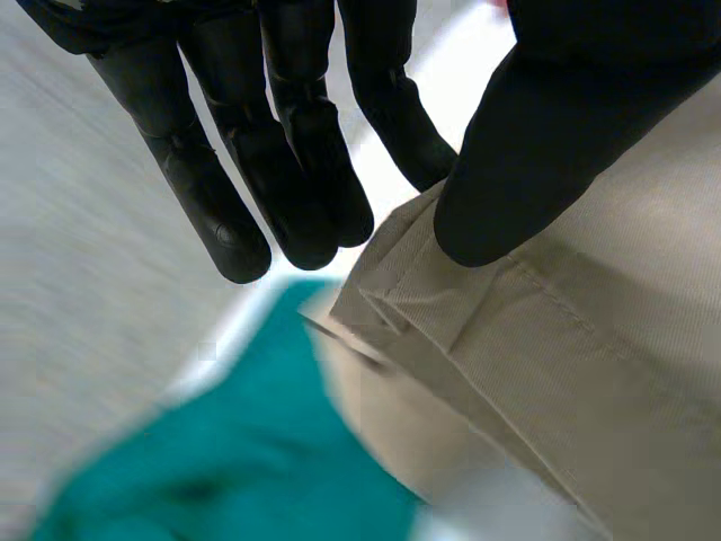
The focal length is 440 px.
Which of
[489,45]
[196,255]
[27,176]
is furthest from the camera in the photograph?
[196,255]

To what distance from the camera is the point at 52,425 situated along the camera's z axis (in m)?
0.611

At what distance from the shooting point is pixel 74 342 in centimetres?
61.8

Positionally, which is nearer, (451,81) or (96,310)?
(451,81)

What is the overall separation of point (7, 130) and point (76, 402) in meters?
0.375

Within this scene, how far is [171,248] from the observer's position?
2.238 feet

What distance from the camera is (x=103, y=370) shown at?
64.1 cm

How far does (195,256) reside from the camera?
0.704 m

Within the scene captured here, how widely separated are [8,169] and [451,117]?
0.555 m

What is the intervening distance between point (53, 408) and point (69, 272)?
19.1cm

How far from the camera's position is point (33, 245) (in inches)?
22.90

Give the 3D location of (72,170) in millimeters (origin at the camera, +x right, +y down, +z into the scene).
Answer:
(-395, -142, 599)

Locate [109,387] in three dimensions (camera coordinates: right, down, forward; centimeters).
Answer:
(-37.1, 16.6, 64.7)

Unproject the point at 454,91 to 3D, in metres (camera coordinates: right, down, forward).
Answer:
(0.099, -0.194, 0.469)

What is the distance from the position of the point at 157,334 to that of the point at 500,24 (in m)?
0.631

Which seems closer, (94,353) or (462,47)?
(462,47)

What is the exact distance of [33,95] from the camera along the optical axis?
0.568m

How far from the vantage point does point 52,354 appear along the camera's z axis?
0.604 metres

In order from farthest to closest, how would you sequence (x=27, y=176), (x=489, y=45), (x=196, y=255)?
(x=196, y=255), (x=27, y=176), (x=489, y=45)

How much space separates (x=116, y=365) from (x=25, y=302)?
0.479 ft

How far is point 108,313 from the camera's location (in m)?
0.640

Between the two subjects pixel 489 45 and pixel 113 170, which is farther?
pixel 113 170

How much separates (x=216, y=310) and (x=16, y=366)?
0.273 m
